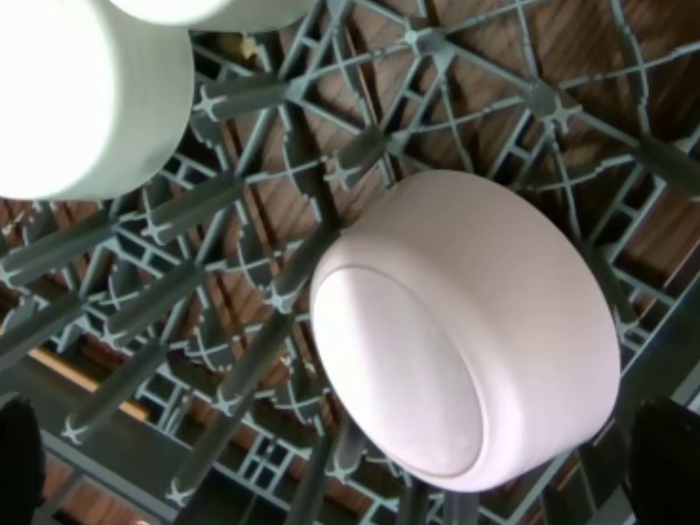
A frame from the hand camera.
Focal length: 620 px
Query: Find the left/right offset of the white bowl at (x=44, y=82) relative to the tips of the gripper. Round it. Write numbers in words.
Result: Left by ten centimetres
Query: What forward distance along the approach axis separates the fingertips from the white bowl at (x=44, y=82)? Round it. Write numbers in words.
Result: Fifteen centimetres
